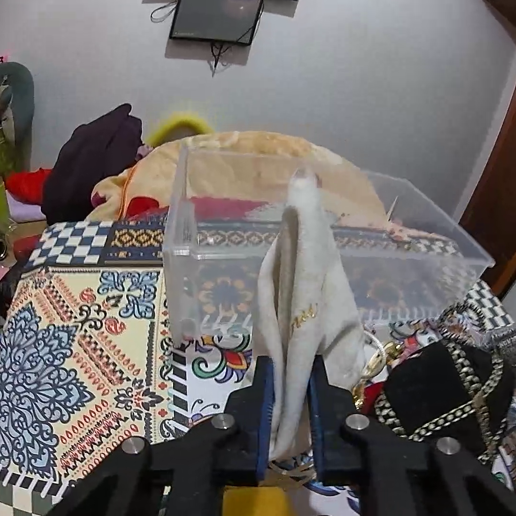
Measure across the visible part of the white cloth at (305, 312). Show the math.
True span ≈ 4.4 cm
Opposite edges: (258, 319), (355, 305)
Span in the image = √((355 - 258)² + (319 - 305)²) = 98 px
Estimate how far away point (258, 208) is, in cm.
29.4
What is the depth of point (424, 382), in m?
0.127
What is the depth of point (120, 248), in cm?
23.4
